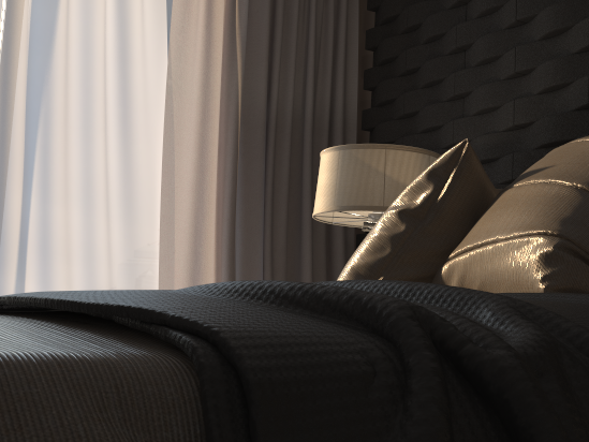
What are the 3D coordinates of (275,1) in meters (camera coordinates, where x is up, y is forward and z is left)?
(1.03, 4.44, 0.09)

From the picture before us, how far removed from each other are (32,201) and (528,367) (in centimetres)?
342

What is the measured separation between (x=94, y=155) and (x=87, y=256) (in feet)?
1.36

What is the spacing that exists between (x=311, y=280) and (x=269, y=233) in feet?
0.93

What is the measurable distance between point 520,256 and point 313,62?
3.02 metres

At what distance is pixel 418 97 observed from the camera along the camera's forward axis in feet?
13.3

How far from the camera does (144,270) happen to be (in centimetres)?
400

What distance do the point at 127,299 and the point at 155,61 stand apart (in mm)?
3522

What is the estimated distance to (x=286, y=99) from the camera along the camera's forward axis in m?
4.41

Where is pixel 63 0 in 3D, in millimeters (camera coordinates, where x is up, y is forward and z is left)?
(888, 3868, 923)

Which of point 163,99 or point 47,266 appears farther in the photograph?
point 163,99

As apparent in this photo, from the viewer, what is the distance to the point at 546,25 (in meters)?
3.26

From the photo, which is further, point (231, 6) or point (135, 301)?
point (231, 6)

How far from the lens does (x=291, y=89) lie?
4.41 metres

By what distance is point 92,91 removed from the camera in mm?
3916

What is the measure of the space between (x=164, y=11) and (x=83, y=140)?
69 cm

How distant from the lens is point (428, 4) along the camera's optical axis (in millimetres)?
4089

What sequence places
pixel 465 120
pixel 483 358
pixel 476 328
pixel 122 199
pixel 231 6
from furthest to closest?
1. pixel 231 6
2. pixel 122 199
3. pixel 465 120
4. pixel 476 328
5. pixel 483 358

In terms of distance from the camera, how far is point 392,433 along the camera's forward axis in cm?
55

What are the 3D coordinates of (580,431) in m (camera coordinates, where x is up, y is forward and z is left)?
(-0.14, 0.60, -0.19)

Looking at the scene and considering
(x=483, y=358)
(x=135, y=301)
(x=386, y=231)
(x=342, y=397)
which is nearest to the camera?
(x=342, y=397)

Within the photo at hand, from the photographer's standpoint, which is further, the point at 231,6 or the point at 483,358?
the point at 231,6

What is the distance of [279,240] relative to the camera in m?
4.28
